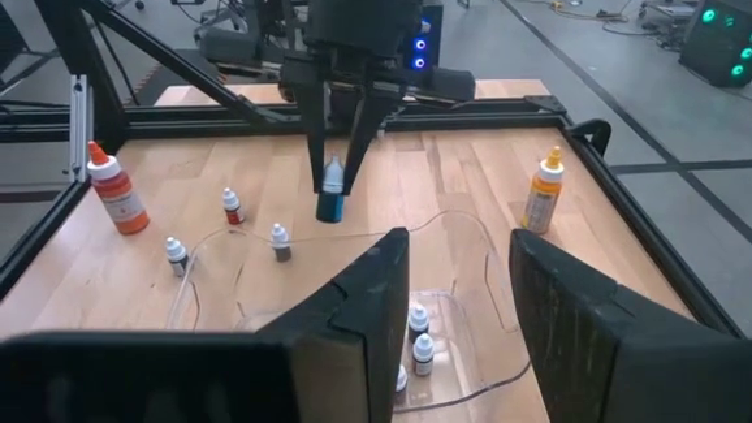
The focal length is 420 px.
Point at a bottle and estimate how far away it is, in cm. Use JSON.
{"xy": [111, 181], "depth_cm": 45.8}
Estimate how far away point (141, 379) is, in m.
0.036
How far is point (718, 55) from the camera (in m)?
3.341
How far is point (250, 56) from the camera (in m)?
0.277
